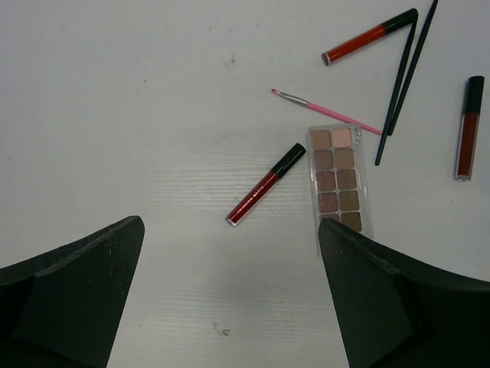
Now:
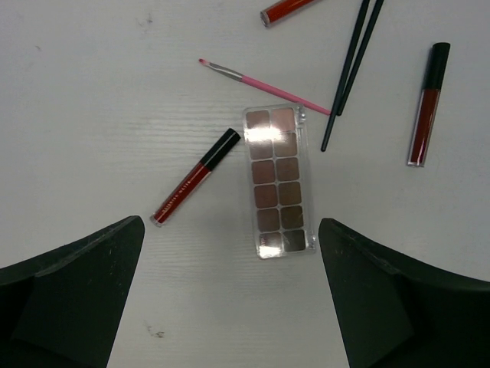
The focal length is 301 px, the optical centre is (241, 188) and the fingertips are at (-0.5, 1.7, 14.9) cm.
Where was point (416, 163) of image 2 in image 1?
[463, 176]
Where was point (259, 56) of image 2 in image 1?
[320, 87]
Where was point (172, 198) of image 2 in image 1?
[246, 201]
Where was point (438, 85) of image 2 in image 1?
[477, 110]
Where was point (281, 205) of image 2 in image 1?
[341, 211]
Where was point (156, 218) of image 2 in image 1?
[230, 218]
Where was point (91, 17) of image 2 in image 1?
[186, 58]
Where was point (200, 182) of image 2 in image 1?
[271, 188]
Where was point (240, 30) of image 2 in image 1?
[305, 67]
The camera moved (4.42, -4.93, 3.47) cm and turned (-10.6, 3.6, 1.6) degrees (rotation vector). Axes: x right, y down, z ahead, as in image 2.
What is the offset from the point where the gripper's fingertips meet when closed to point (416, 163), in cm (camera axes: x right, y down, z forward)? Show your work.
In image 1: (463, 176)
Lens distortion: small
Corrected for the turn = (463, 176) rotated by (10.6, -3.6, -1.6) degrees = (439, 115)
Disparity in y = 115 - 163 = -48 px
Pixels from centre = 115 - 188 = -73 px
Depth = (focal length * move down - pixels from centre * move ahead) / disparity = (301 * (-4.93) - (-73) * 3.47) / (-48) = (-1483.93 - (-253.31)) / (-48) = -1230.62 / (-48) = 25.6 cm
Right of the camera = (x - centre x) * depth / focal length = (416 - 241) * 25.6 / 301 = 14.9 cm
Down from the camera = (y - centre y) * depth / focal length = (163 - 188) * 25.6 / 301 = -2.1 cm
From the fingertips = (right, down, depth) - fingertips = (14.9, -2.1, 25.6) - (-0.5, 1.7, 14.9) = (15.4, -3.8, 10.7) cm
If I closed now, would that point be between the fingertips? no
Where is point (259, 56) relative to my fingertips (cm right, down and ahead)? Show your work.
In image 1: (320, 87)
Lens distortion: small
Corrected for the turn = (320, 87) rotated by (10.6, -3.6, -1.6) degrees = (302, 20)
Disparity in x = 302 - 259 = 43 px
Pixels from centre = 302 - 241 = 61 px
Depth = (focal length * move right - pixels from centre * move ahead) / disparity = (301 * 4.42 - 61 * 3.47) / 43 = (1330.42 - 211.67) / 43 = 1118.75 / 43 = 26.0 cm
Right of the camera = (x - centre x) * depth / focal length = (259 - 241) * 26.0 / 301 = 1.6 cm
Down from the camera = (y - centre y) * depth / focal length = (56 - 188) * 26.0 / 301 = -11.4 cm
From the fingertips = (right, down, depth) - fingertips = (1.6, -11.4, 26.0) - (-0.5, 1.7, 14.9) = (2.1, -13.1, 11.1) cm
If I closed now, would that point be between the fingertips? no
